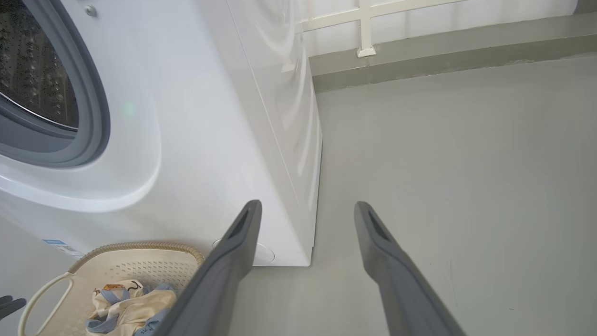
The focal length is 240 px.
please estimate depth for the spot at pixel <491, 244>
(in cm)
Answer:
38.7
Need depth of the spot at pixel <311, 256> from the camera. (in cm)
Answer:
45.2
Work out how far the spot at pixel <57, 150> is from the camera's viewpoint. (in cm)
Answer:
30.3
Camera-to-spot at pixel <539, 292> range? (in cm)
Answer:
32.1
